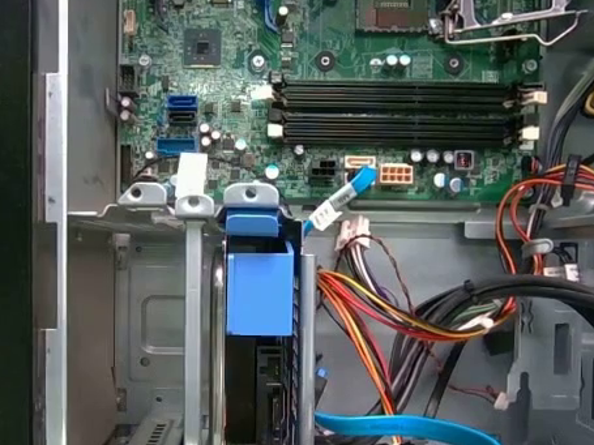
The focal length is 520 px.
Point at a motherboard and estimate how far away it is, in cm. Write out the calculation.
Location: (302, 67)
Edge pixels: (120, 75), (537, 75)
Apparent span = 537 - 120 = 417 px
True span ≈ 24.1 cm
Depth = focal length · true span / apparent span = 520 · 24.1 / 417 = 30.1 cm
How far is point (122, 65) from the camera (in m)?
0.294
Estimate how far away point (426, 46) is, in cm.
29.8
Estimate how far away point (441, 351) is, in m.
0.317
